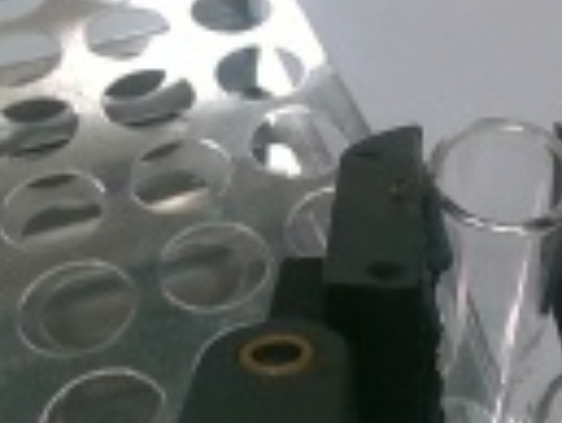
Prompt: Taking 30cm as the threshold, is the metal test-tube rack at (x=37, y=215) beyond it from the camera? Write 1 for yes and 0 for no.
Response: 0

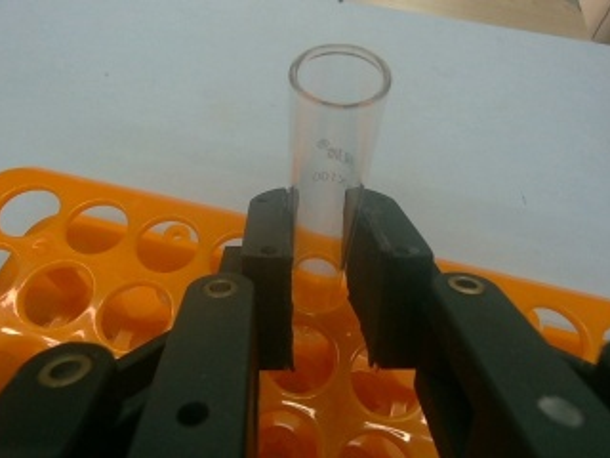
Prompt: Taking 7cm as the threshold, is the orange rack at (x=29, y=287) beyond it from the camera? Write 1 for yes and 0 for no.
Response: 1

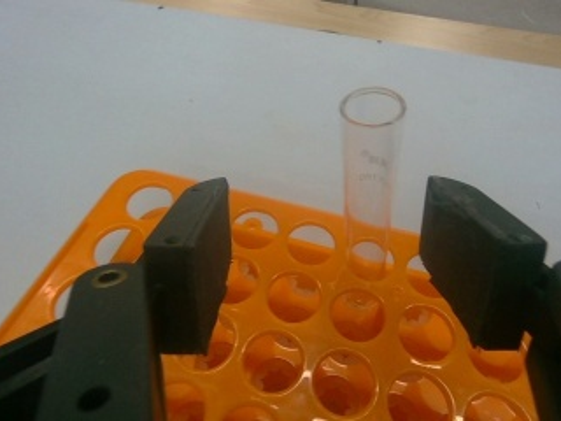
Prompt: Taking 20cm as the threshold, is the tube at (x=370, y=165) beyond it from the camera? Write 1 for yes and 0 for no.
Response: 0

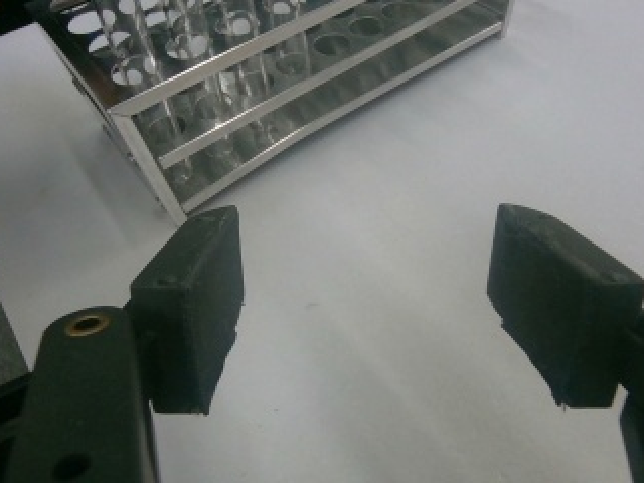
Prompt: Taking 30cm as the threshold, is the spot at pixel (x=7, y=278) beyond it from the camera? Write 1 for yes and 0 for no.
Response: 0

